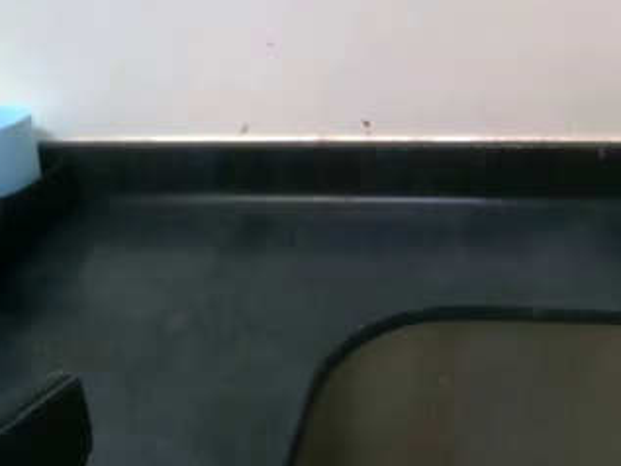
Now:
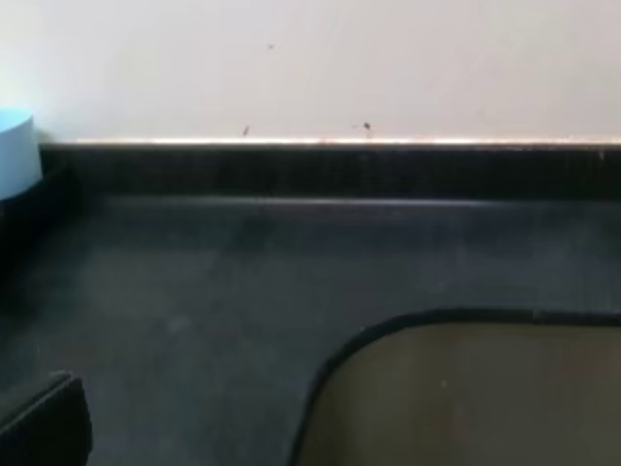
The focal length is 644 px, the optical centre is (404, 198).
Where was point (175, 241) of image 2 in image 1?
[174, 239]
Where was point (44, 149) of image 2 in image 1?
[42, 147]
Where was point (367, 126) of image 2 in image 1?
[366, 124]
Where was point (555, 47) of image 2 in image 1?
[555, 45]
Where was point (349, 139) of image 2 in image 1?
[348, 137]
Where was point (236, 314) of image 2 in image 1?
[235, 312]
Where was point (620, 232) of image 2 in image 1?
[620, 229]
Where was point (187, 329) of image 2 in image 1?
[185, 327]
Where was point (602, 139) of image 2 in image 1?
[602, 137]
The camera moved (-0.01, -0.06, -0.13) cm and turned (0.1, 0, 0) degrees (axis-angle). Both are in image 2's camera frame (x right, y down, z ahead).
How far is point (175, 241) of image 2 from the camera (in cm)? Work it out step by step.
In image 1: (174, 239)
Lens distortion: small
Without the rotation = (174, 239) rotated by (-0.1, 0, 0) degrees = (174, 240)
Parallax in x = 174 - 175 = -1 px, too small to triangulate
Depth by eye: about 47.1 cm
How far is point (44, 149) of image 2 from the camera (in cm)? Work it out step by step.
In image 1: (42, 147)
Lens distortion: small
Without the rotation = (42, 147) rotated by (-0.1, 0, 0) degrees = (42, 148)
Parallax in x = 42 - 44 = -2 px, too small to triangulate
Depth by eye: about 52.4 cm
